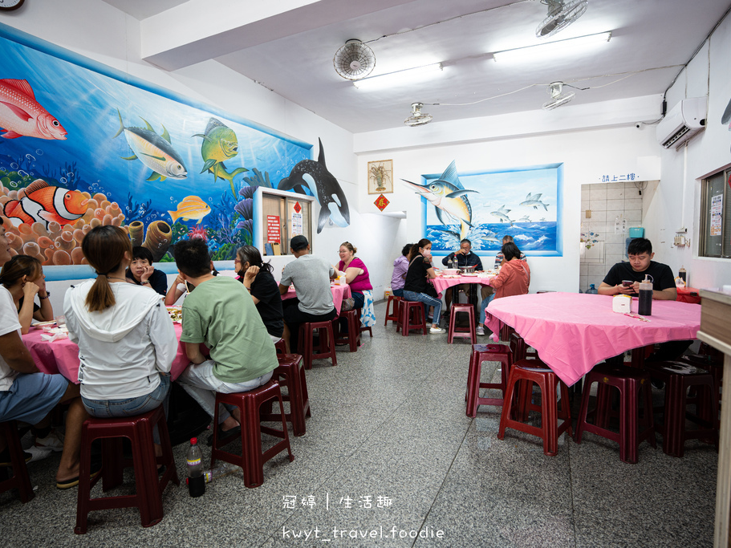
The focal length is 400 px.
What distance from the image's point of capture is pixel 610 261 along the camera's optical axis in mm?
7333

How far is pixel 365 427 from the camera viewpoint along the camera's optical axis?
2.78 m

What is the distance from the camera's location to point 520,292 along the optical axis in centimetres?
485

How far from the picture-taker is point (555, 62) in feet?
16.1

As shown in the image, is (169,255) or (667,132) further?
(667,132)

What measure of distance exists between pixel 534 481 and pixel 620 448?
63 cm

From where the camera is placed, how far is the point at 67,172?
331 centimetres

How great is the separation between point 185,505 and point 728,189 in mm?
5312

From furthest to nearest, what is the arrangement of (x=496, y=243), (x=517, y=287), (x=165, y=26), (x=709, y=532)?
(x=496, y=243), (x=517, y=287), (x=165, y=26), (x=709, y=532)

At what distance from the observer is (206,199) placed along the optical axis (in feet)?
15.2

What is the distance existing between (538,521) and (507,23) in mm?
4383

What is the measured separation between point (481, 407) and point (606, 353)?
1168 mm

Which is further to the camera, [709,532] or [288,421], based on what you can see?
[288,421]

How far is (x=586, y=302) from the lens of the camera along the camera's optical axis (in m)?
2.91

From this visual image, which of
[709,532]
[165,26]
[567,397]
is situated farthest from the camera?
[165,26]

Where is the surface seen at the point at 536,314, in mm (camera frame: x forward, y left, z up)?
(2486, -1065, -255)

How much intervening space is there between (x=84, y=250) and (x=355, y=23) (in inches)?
136

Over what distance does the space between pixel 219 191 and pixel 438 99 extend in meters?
3.66

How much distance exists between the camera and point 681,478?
2120 millimetres

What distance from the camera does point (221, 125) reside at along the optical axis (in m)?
4.86

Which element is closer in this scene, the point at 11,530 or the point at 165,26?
the point at 11,530

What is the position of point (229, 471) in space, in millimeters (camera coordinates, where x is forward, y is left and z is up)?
(2250, 773, -1118)

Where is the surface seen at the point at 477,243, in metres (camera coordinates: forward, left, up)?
(7.44, -2.08, 0.57)
